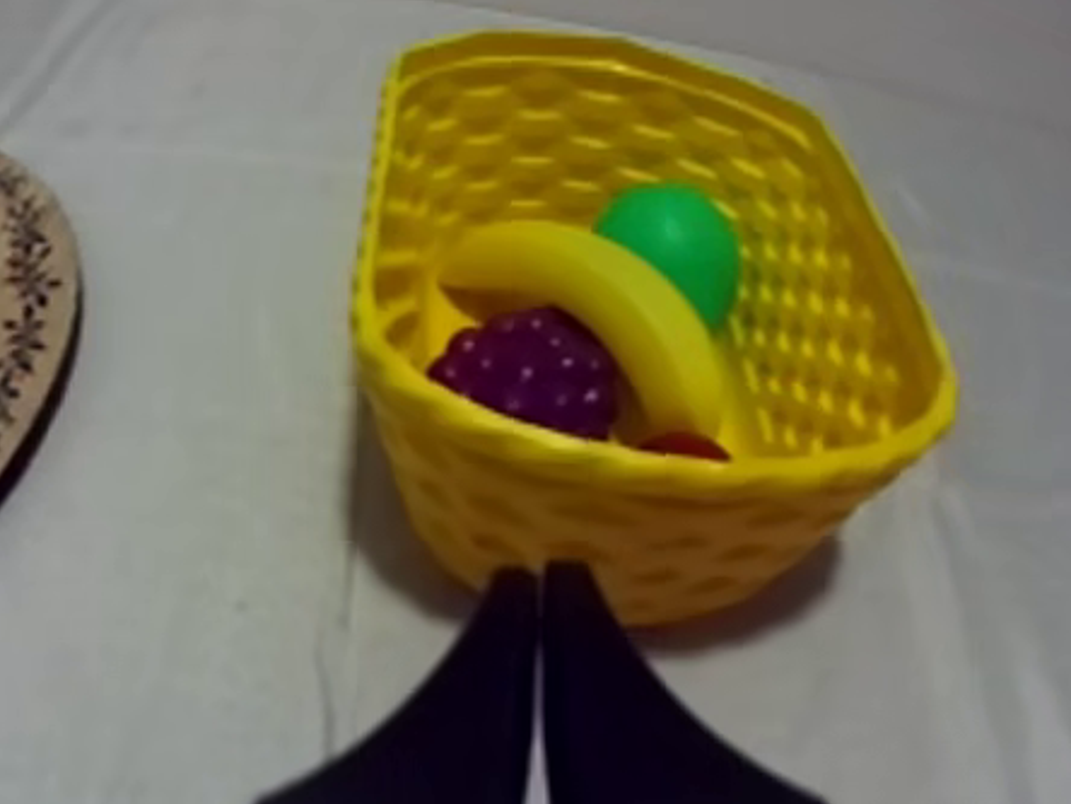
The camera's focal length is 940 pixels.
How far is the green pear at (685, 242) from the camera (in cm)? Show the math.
Actual span ≈ 6.1 cm
Edge pixels: (625, 191), (739, 288)
Span in pixels = sqrt((739 - 625)^2 + (288 - 191)^2) = 150 px
Depth = focal length * actual span / span in pixels = 940 * 6.1 / 150 = 38.2 cm
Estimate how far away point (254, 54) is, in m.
0.513
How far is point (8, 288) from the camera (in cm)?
33.6
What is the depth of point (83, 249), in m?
0.376
